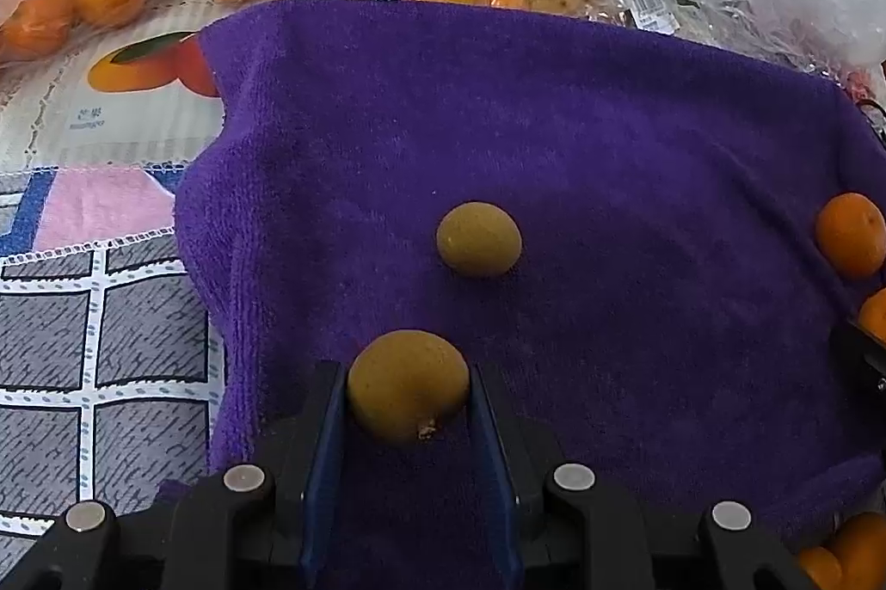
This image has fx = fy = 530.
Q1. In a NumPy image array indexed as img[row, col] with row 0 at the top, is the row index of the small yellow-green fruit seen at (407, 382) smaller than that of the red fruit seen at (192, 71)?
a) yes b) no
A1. b

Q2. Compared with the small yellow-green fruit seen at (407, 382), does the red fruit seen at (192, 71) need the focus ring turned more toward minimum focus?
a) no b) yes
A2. a

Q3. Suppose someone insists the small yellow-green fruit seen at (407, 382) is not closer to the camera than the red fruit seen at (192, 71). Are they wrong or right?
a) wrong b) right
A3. a

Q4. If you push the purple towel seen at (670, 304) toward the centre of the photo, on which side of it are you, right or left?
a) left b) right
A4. b

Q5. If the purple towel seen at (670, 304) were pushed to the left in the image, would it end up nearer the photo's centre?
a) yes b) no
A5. a

